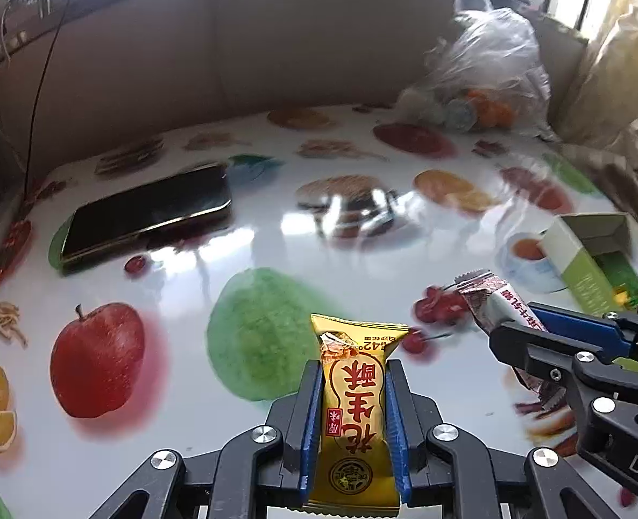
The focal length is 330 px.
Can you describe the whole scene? A gripper with black and blue jaws is around a yellow snack packet above a glossy table printed with pictures of fruit and other food. A black phone lies on the left, and a clear plastic bag sits at the back. On the right there are a green and white open box and another small wrapped packet near a second gripper.
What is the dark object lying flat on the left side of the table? A black phone
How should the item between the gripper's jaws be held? Gently, without crushing it
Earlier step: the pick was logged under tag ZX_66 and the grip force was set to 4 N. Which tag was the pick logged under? The pick was logged under tag ZX_66.
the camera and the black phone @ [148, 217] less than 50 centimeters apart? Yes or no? Yes
